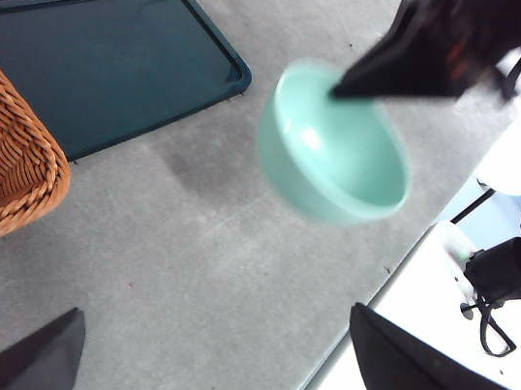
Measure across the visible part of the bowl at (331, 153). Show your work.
Physical size ≈ 11.3 cm
Edges: (270, 99), (396, 210)
Apparent size = √((396 - 270)² + (210 - 99)²) = 168 px
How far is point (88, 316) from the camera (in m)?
0.308
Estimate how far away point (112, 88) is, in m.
0.404
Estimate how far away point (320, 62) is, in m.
0.590
